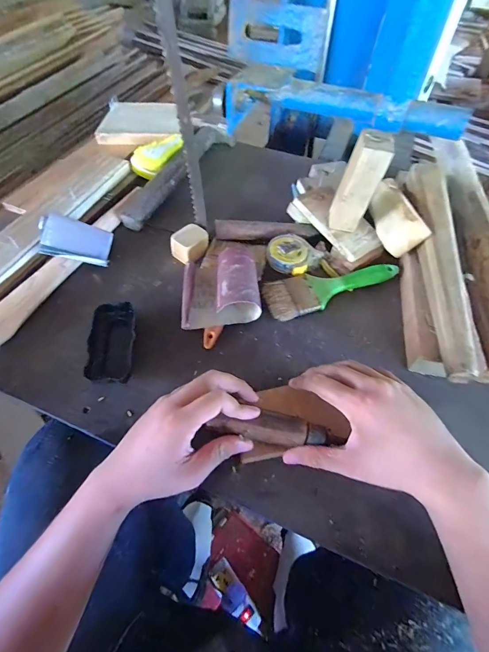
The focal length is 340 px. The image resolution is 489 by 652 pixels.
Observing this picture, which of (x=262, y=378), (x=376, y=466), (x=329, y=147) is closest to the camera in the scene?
(x=376, y=466)

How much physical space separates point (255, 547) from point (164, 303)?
64.4 cm

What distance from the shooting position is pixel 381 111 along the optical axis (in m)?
0.31

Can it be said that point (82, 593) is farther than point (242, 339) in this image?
No

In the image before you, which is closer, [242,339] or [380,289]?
[242,339]

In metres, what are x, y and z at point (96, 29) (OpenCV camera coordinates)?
(-0.696, -1.388, 1.502)

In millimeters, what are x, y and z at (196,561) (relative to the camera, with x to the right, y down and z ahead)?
(-96, 463, 695)

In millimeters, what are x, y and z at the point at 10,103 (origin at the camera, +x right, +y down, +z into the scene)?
(-915, -870, 1259)

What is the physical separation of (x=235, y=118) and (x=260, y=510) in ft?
1.31

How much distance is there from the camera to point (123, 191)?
1.932 ft

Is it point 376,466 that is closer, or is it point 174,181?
point 376,466

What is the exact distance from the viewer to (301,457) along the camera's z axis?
12.87 inches

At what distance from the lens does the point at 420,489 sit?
29.0 centimetres

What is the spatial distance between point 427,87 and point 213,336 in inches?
30.88

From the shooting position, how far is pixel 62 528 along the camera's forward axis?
313 mm

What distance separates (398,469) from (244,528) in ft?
2.12

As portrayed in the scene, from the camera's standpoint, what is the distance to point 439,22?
0.67 m

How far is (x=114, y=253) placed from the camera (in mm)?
517

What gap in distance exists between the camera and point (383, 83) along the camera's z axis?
759 millimetres

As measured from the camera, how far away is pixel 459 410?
398mm

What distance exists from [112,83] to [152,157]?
1.34 m

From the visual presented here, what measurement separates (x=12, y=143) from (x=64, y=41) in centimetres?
53.2

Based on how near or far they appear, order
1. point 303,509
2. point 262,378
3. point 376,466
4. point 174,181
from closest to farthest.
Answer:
point 376,466
point 303,509
point 262,378
point 174,181
